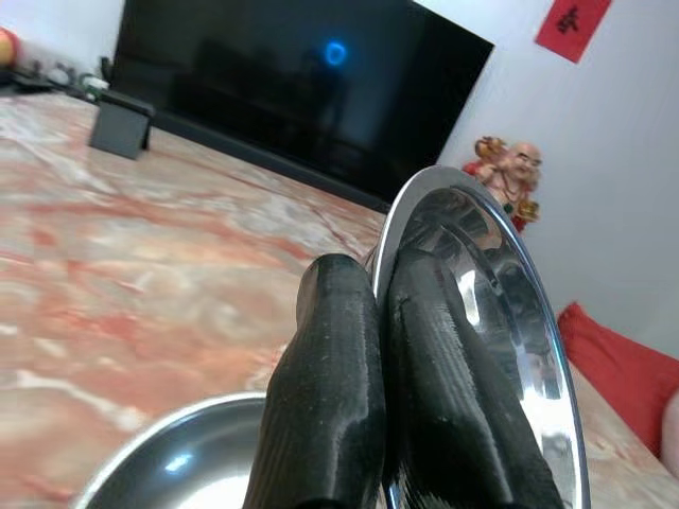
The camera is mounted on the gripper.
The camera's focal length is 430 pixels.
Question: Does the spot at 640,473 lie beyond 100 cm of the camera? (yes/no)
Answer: no

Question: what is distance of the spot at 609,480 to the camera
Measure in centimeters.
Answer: 37.7 cm from the camera.

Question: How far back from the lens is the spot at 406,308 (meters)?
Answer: Roughly 0.077 m.

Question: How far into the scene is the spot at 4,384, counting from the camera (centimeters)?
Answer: About 22.7 cm.

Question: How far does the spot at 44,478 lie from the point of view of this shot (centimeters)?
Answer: I'd estimate 19.4 cm.

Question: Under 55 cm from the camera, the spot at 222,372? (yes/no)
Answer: yes

